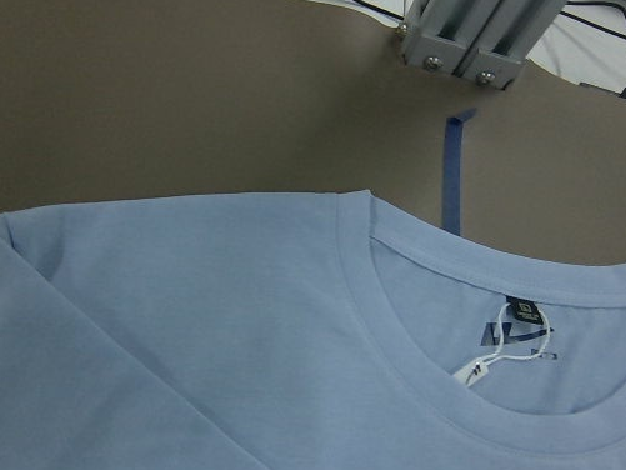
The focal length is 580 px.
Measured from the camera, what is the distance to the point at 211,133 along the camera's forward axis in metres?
0.287

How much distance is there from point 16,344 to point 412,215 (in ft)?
0.614

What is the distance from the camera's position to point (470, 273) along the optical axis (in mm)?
285

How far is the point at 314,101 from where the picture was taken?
31.2 cm

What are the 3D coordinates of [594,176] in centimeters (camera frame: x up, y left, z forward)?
(3.3, -16.0, 33.8)

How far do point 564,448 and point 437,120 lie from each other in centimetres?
17.8

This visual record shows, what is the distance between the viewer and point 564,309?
288 millimetres

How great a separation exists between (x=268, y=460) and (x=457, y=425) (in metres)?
0.083

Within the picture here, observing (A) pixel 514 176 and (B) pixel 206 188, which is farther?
(A) pixel 514 176

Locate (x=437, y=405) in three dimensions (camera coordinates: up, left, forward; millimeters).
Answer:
(-73, -54, 248)

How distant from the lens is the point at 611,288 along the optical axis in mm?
302

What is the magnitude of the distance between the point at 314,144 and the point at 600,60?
412 mm

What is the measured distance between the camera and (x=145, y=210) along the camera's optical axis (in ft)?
0.845

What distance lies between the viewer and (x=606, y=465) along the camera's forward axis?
0.254 meters

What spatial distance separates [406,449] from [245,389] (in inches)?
2.78

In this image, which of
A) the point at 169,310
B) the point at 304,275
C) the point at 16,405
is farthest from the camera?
the point at 304,275

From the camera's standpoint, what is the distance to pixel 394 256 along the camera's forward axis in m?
0.279

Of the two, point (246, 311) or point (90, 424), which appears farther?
point (246, 311)

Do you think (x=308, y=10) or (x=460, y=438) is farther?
(x=308, y=10)

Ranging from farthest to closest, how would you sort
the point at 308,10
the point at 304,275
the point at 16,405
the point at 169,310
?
the point at 308,10 > the point at 304,275 > the point at 169,310 > the point at 16,405

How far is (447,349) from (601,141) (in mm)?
179

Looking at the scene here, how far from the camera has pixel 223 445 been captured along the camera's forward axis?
0.218 m

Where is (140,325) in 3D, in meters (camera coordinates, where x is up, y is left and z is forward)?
(-0.037, 0.070, 0.232)
